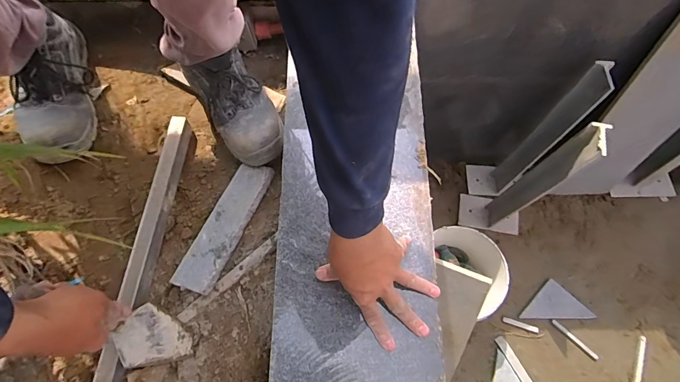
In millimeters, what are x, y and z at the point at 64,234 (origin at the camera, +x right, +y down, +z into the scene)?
(-446, 71, 591)

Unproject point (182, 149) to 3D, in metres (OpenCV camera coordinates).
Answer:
(-0.286, -0.075, 0.663)

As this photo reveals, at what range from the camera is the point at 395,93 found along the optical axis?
25.4 centimetres

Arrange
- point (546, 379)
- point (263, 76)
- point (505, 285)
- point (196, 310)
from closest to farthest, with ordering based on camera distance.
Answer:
point (196, 310) < point (263, 76) < point (505, 285) < point (546, 379)

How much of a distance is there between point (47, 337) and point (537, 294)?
1629mm

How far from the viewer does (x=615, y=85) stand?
968 mm

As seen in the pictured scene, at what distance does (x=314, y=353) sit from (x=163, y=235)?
336mm

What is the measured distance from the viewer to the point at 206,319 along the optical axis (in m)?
0.559

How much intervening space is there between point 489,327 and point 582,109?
90.2cm

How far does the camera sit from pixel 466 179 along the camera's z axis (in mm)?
1683

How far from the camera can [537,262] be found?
1602mm

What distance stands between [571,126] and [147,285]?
49.49 inches

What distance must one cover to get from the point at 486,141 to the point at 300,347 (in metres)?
1.473

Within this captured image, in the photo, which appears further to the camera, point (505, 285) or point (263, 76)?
point (505, 285)

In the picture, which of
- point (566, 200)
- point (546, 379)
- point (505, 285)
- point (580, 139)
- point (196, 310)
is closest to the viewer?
point (196, 310)

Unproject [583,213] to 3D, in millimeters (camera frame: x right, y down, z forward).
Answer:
(1093, 102, 1632)

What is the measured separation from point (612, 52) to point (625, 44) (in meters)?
0.033

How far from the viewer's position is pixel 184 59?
1.846 feet

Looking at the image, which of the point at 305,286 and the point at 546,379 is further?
the point at 546,379

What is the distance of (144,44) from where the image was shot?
75.3 centimetres

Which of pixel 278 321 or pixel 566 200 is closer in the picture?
pixel 278 321

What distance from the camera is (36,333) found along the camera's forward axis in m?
0.322

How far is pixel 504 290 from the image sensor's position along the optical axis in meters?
1.211
